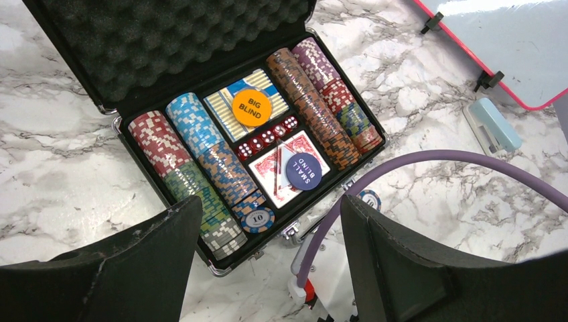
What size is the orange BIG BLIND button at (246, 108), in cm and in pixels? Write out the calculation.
Physical size ≈ 4.9 cm
Opposite edges: (232, 108), (271, 108)
Size in pixels = 271 - 232 = 39 px
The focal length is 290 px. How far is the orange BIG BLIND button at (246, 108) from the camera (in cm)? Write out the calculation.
Depth = focal length * physical size / size in pixels = 290 * 4.9 / 39 = 36.4 cm
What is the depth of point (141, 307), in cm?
8.4
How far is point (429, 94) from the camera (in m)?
0.51
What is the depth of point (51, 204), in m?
0.30
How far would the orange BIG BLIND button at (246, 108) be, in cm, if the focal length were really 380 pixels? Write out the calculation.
Depth = focal length * physical size / size in pixels = 380 * 4.9 / 39 = 47.7 cm
